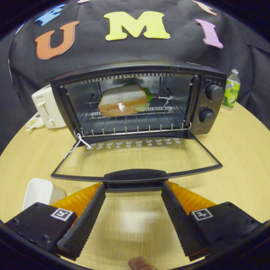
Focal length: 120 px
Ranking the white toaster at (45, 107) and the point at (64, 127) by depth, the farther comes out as the point at (64, 127).
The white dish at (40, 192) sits 0.139 m from the camera.
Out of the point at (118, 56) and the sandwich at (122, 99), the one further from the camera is the point at (118, 56).
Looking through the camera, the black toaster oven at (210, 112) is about 0.215 m away.
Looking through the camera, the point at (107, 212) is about 0.160 m away.
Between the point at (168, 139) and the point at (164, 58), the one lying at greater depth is the point at (164, 58).
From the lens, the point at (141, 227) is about 0.136 m away.
